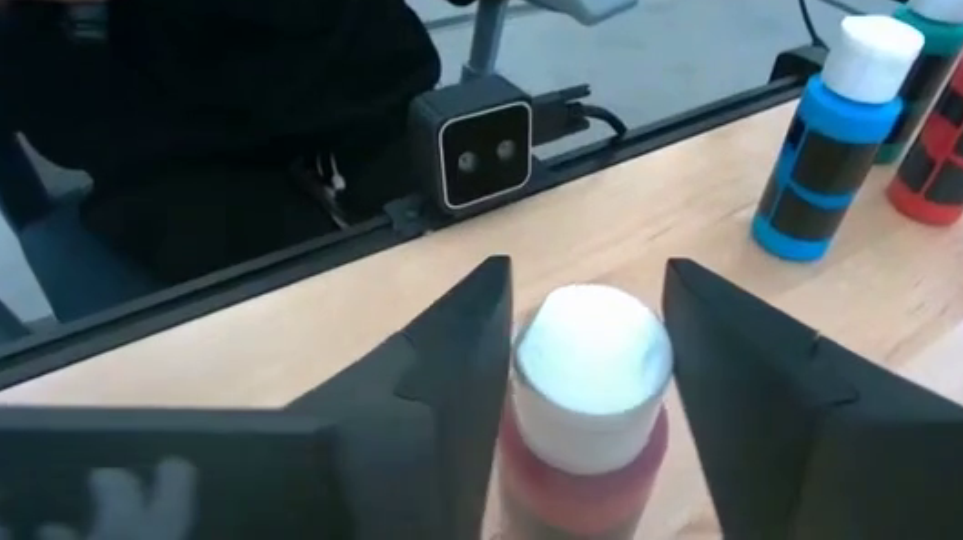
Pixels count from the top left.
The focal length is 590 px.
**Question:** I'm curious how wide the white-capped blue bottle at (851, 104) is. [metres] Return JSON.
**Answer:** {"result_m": 0.032}

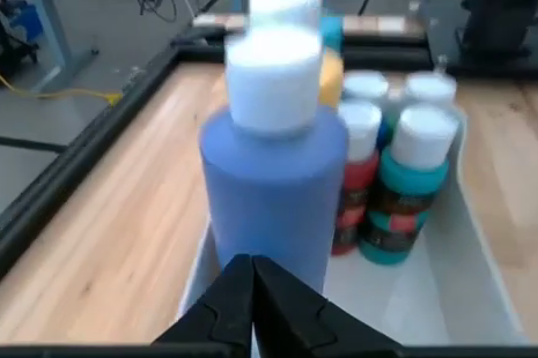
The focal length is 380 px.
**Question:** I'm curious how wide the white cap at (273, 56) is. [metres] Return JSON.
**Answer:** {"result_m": 0.026}

